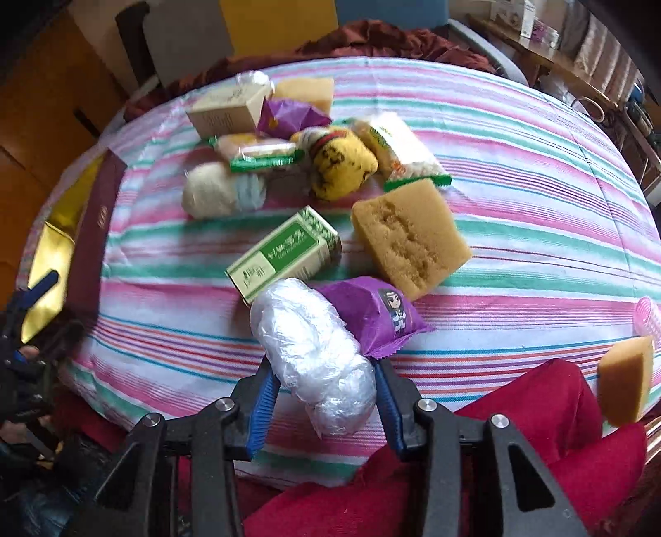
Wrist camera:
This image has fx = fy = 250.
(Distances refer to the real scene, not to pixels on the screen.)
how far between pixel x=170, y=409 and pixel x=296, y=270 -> Roughly 15.1 centimeters in a straight line.
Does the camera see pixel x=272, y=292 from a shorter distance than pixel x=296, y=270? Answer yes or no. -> yes
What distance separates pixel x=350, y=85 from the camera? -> The camera is 25.5 centimeters from pixel x=350, y=85.
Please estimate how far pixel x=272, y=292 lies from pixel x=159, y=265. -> Roughly 16.2 centimeters.
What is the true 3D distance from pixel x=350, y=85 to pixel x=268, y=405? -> They're about 35.7 centimeters apart.
